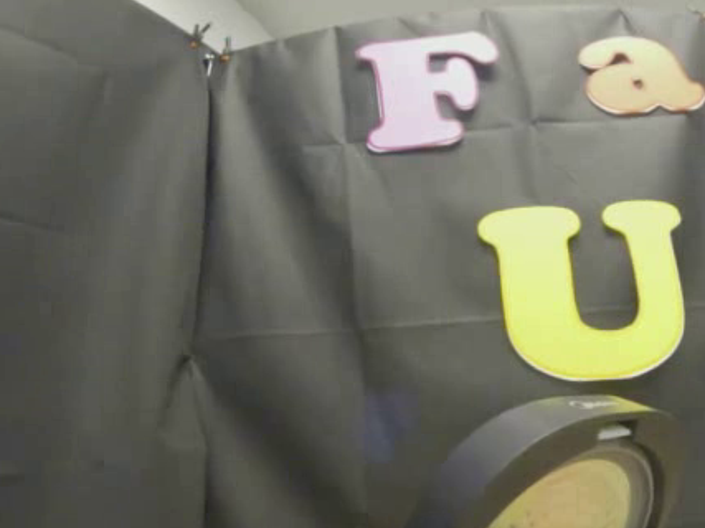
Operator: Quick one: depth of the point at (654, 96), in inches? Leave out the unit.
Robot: 35.1
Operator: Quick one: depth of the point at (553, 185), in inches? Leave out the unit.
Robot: 34.7
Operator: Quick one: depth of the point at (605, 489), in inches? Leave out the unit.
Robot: 11.6
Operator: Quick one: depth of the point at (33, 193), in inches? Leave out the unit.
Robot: 28.1
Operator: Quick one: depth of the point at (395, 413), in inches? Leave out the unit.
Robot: 31.7
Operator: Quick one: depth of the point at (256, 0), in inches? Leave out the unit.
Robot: 110.1
